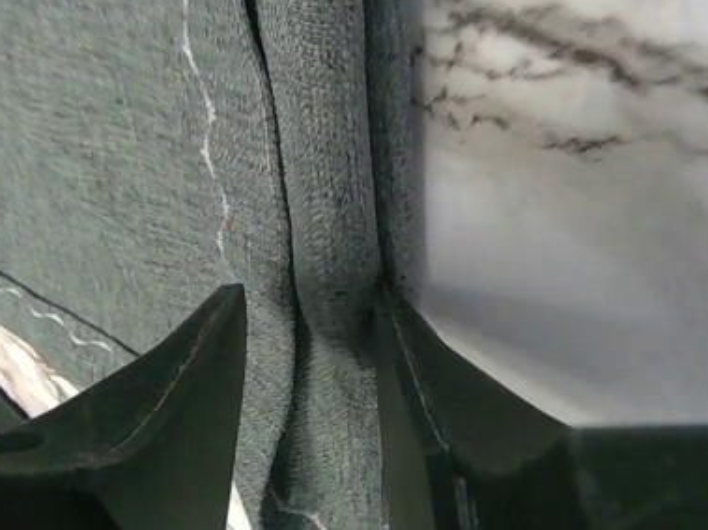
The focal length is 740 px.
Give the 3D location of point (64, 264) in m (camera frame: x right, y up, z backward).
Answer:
(-0.094, 0.000, -0.236)

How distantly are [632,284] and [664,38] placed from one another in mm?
41

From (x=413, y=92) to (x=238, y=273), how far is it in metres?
0.07

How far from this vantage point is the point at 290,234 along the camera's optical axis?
155 mm

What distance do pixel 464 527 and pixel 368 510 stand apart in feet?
0.49

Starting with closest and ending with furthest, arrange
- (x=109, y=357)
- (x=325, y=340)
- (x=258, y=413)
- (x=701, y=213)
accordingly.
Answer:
(x=701, y=213) < (x=325, y=340) < (x=258, y=413) < (x=109, y=357)

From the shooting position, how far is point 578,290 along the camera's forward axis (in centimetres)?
12.8

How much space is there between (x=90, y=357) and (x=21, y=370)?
0.09 metres

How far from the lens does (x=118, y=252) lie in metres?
0.21

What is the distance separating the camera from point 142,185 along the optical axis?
0.603 feet

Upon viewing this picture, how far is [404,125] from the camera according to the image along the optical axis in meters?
0.13

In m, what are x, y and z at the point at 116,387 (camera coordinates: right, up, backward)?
(-0.030, -0.015, -0.094)

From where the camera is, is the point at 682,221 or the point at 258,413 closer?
the point at 682,221

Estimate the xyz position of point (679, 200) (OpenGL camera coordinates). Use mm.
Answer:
(48, 10, -108)

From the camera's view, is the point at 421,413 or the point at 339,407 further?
the point at 339,407

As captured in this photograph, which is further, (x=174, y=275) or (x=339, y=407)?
(x=174, y=275)

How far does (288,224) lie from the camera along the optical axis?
154mm

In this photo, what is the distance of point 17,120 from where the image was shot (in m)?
0.20

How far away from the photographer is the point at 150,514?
0.07 meters

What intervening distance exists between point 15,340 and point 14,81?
5.97 inches

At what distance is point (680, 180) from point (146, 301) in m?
0.15

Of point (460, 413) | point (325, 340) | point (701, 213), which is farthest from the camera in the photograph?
point (325, 340)

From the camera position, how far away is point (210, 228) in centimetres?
17.5
